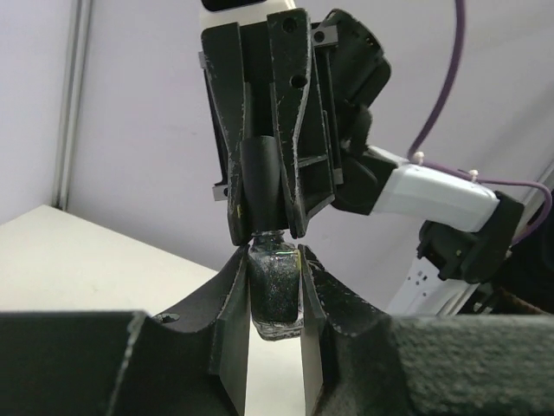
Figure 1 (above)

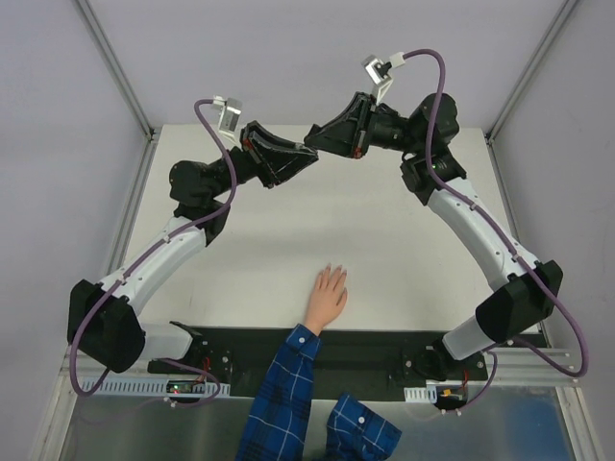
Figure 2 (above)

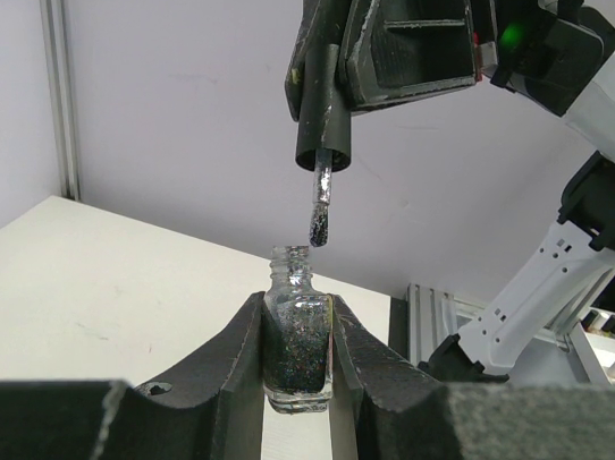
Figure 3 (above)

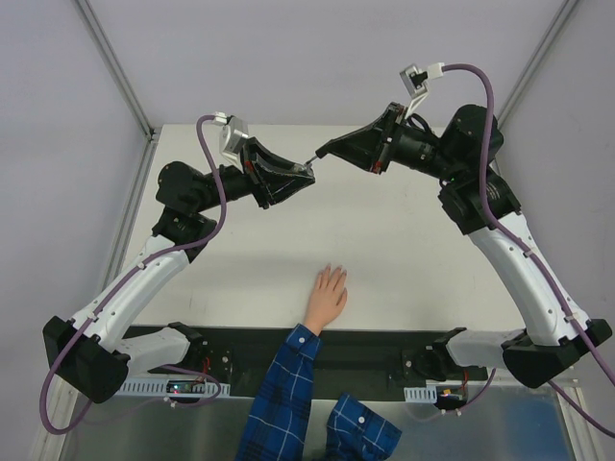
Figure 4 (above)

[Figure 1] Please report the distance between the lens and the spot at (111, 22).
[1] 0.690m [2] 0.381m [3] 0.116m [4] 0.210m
[1] 0.690m
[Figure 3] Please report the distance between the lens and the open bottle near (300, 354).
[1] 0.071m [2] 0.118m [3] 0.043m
[2] 0.118m
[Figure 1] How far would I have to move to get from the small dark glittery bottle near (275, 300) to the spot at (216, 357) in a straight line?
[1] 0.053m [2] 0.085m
[1] 0.053m
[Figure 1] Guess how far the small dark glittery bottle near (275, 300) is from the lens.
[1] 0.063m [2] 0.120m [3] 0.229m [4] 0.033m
[2] 0.120m
